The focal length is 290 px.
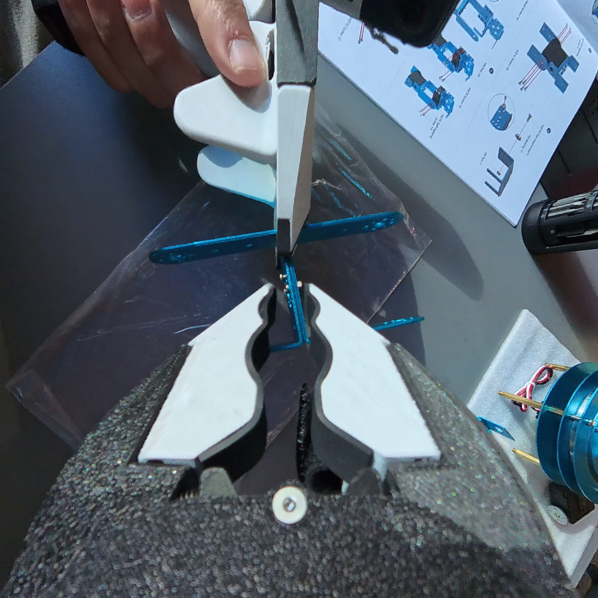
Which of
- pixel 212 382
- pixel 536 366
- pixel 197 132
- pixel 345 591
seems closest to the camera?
pixel 345 591

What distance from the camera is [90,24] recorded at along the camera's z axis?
0.470 feet

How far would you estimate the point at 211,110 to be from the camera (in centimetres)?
13.0

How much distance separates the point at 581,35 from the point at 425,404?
460 mm

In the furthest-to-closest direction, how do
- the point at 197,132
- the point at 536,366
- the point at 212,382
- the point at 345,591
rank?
1. the point at 536,366
2. the point at 197,132
3. the point at 212,382
4. the point at 345,591

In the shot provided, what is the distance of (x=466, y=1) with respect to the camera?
28.3 centimetres

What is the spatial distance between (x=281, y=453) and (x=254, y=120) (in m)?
0.23

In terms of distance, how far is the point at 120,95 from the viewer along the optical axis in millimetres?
203

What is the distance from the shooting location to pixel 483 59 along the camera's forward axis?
29.2 cm

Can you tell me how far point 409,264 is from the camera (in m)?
0.28

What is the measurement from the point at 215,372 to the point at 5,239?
0.647 feet

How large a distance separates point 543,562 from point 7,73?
1.660ft

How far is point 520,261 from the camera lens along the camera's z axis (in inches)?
12.52

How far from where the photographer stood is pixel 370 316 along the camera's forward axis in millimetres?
264

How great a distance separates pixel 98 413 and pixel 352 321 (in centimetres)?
19.8

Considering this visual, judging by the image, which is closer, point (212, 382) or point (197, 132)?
point (212, 382)

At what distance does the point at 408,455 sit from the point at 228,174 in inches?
6.39

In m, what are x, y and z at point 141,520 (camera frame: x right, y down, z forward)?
(-0.027, 0.038, 0.047)

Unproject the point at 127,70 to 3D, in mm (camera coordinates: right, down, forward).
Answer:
(-87, -115, 156)

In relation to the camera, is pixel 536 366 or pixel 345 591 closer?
pixel 345 591

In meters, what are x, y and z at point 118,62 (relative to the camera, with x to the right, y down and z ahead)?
(-0.090, -0.117, 0.153)

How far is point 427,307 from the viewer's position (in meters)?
0.28
